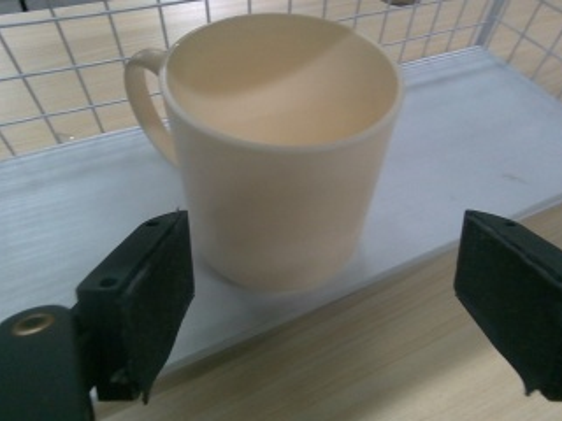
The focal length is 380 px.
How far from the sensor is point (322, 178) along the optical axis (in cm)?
12.0

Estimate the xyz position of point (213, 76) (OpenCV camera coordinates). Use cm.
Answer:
(-2.8, -5.6, 15.8)

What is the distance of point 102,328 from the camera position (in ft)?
0.219

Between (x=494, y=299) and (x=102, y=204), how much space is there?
0.190 meters

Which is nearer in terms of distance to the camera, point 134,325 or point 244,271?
point 134,325

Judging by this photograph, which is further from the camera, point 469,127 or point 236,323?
point 469,127

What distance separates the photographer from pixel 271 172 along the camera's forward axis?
0.380 feet

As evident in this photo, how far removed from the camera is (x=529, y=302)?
7.3cm

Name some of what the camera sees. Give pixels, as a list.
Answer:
- cream mug (283,148)

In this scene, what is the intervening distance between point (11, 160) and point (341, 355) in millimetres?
215

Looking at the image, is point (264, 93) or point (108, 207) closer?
point (264, 93)

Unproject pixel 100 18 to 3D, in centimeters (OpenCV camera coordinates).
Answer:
(-17.1, -18.2, 36.1)

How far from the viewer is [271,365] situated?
0.172 meters

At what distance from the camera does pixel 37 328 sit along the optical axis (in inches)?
2.45

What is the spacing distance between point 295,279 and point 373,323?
1.96 inches

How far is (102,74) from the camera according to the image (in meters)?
0.303

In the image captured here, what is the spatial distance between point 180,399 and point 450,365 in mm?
123

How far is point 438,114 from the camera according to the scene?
0.893 feet
